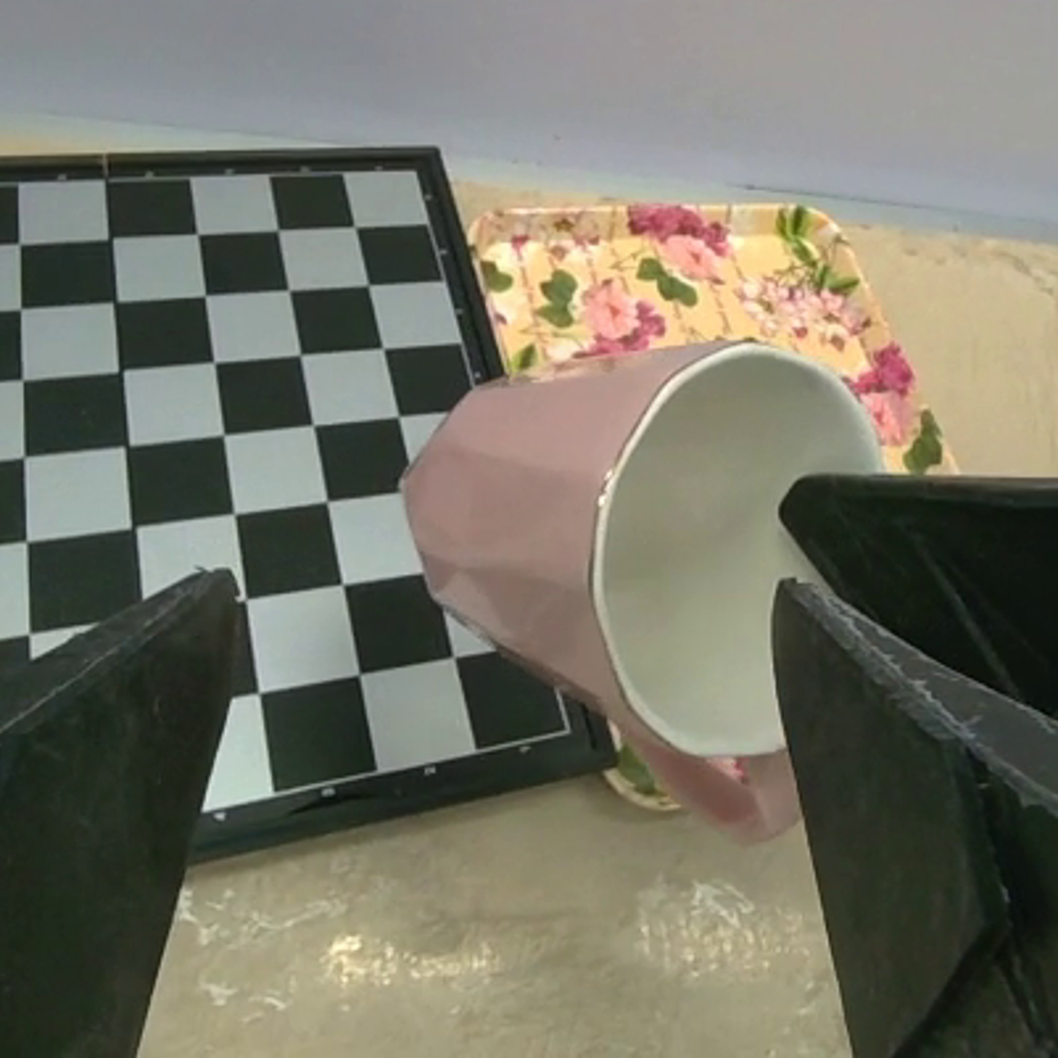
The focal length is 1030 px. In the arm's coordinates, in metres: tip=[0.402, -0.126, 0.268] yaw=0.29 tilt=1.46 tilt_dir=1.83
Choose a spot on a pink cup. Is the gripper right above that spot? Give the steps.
Pink cup: at (592, 497)
Spot straight below the gripper: (377, 919)
Gap right in the picture ~ 0.019 m
Gap up in the picture ~ 0.032 m
Picture right, in the arm's axes = (cos(yaw), sin(yaw)) = (cos(0.29), sin(0.29)) = (0.958, 0.286)
Picture up, in the arm's axes = (-sin(yaw), cos(yaw)) = (-0.286, 0.958)
Move = gap right * picture right + gap up * picture up = 0.019 * (0.958, 0.286) + 0.032 * (-0.286, 0.958) = (0.009, 0.036) m
Target = tip + move = (0.402, -0.126) + (0.009, 0.036) = (0.411, -0.090) m
Length of the move = sqrt(0.009**2 + 0.036**2) = 0.037 m
Lined up (within 0.02 m)? 0.037 >= 0.02, so no
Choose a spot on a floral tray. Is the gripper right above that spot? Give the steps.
Floral tray: at (605, 278)
Spot straight below the gripper: (377, 919)
Gap right in the picture ~ 0.087 m
Gap up in the picture ~ 0.301 m
Picture right, in the arm's axes = (cos(yaw), sin(yaw)) = (cos(0.29), sin(0.29)) = (0.958, 0.286)
Picture up, in the arm's axes = (-sin(yaw), cos(yaw)) = (-0.286, 0.958)
Move = gap right * picture right + gap up * picture up = 0.087 * (0.958, 0.286) + 0.301 * (-0.286, 0.958) = (-0.003, 0.313) m
Target = tip + move = (0.402, -0.126) + (-0.003, 0.313) = (0.399, 0.187) m
Length of the move = sqrt((-0.003)**2 + 0.313**2) = 0.313 m
Lined up (within 0.02 m)? 0.313 >= 0.02, so no
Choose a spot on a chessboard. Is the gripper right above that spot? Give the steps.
Chessboard: at (125, 373)
Spot straight below the gripper: (377, 919)
Gap right in the picture ~ -0.121 m
Gap up in the picture ~ 0.194 m
Picture right, in the arm's axes = (cos(yaw), sin(yaw)) = (cos(0.29), sin(0.29)) = (0.958, 0.286)
Picture up, in the arm's axes = (-sin(yaw), cos(yaw)) = (-0.286, 0.958)
Move = gap right * picture right + gap up * picture up = -0.121 * (0.958, 0.286) + 0.194 * (-0.286, 0.958) = (-0.171, 0.151) m
Target = tip + move = (0.402, -0.126) + (-0.171, 0.151) = (0.231, 0.025) m
Length of the move = sqrt((-0.171)**2 + 0.151**2) = 0.228 m
Lined up (within 0.02 m)? 0.228 >= 0.02, so no
